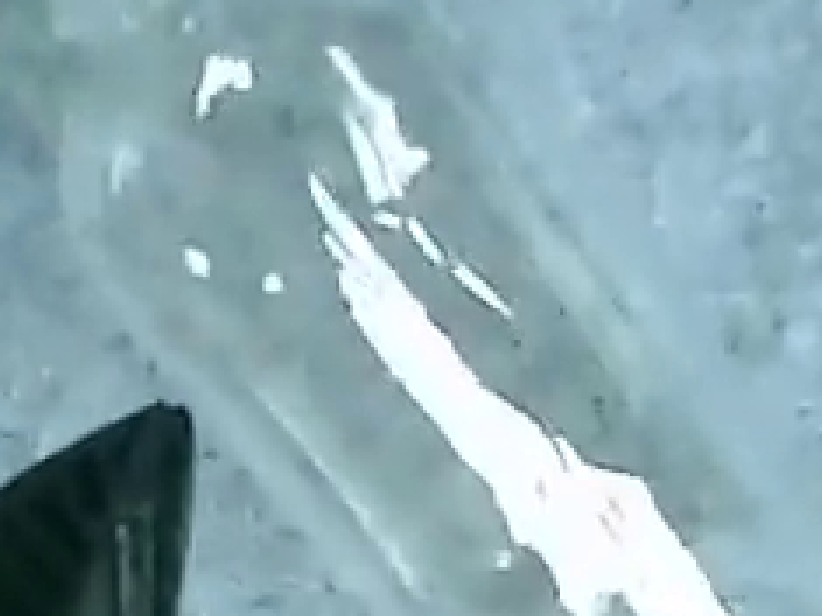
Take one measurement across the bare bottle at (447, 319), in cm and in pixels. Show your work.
Physical size: about 4.4 cm
Endpoints: (247, 468), (564, 233)
Size in pixels = sqrt((564 - 247)^2 + (468 - 233)^2) = 395 px
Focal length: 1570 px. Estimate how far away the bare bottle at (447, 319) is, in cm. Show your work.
Distance = focal length * physical size / size in pixels = 1570 * 4.4 / 395 = 17.5 cm
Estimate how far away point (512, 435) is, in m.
0.174
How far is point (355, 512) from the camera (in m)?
0.178
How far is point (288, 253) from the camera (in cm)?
16.1
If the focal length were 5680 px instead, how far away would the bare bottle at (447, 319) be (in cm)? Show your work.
Distance = focal length * physical size / size in pixels = 5680 * 4.4 / 395 = 63.3 cm
